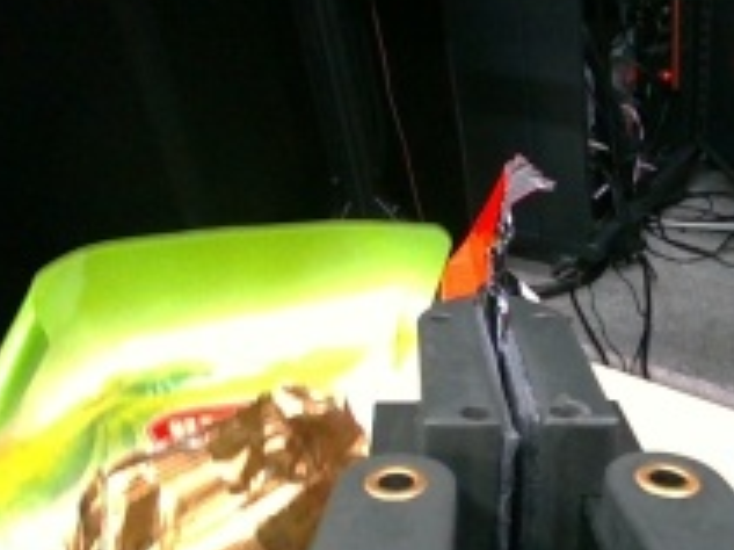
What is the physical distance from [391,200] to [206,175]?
1.217 ft

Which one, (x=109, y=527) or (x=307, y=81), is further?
(x=307, y=81)

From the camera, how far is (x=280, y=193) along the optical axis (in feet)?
5.18

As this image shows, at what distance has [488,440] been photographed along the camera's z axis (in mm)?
77

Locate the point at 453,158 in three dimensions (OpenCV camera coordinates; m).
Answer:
(0.189, -0.248, 1.622)

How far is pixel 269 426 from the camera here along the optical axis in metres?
0.18

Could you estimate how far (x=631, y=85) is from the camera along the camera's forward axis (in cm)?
171.1

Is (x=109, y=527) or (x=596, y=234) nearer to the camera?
(x=109, y=527)

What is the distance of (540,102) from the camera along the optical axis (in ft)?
4.88

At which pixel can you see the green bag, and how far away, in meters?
(210, 315), 0.227 meters

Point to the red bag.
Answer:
(485, 238)

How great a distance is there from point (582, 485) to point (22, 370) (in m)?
0.16

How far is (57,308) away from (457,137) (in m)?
1.47

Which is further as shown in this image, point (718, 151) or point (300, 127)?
point (718, 151)

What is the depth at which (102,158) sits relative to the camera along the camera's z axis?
1.29m

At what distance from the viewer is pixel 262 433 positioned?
180mm

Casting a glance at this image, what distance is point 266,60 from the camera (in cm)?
148.1

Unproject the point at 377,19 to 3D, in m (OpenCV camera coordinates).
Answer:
(0.022, -0.462, 1.390)
